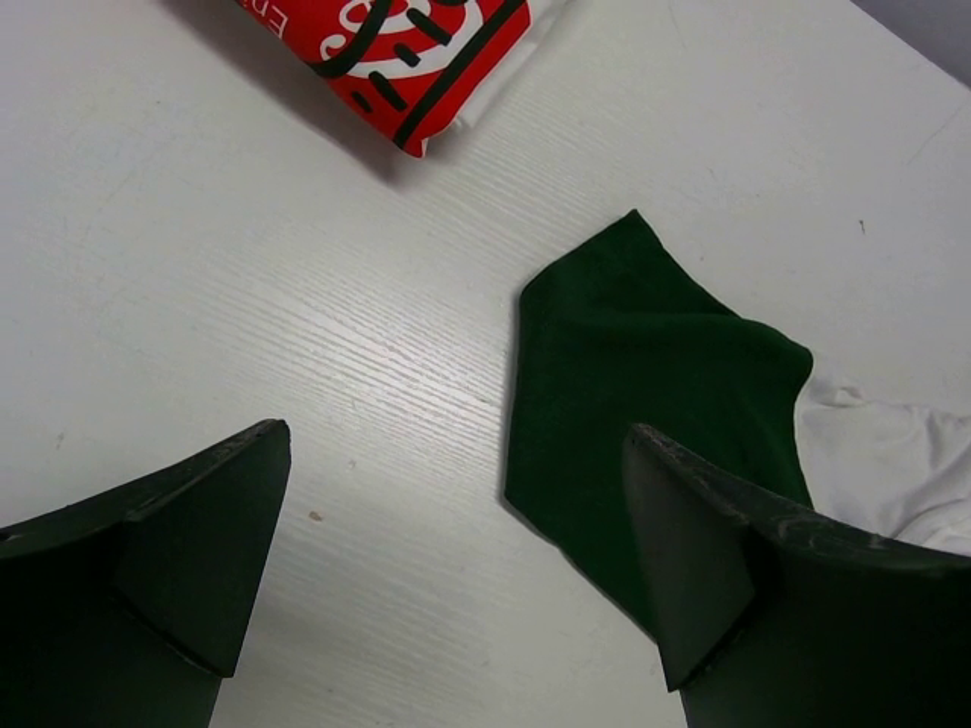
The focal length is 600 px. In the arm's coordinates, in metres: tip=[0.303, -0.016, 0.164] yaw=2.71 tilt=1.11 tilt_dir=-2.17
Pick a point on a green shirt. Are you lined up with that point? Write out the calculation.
Green shirt: at (645, 379)
Going straight down, the gripper lands at: (363, 461)
Gap right in the image ≈ 0.155 m
Gap up in the image ≈ 0.048 m
Image right, in the arm's axes = (cos(yaw), sin(yaw)) = (cos(2.71), sin(2.71)) = (-0.908, 0.418)
Image up, in the arm's axes = (-sin(yaw), cos(yaw)) = (-0.418, -0.908)
Move = gap right × image right + gap up × image up = 0.155 × (-0.908, 0.418) + 0.048 × (-0.418, -0.908) = (-0.161, 0.021) m
Target = tip + move = (0.303, -0.016) + (-0.161, 0.021) = (0.142, 0.005) m
Distance to move = √((-0.161)² + 0.021²) = 0.162 m
Lined up (within 0.02 m)? 0.162 ≥ 0.02, so no
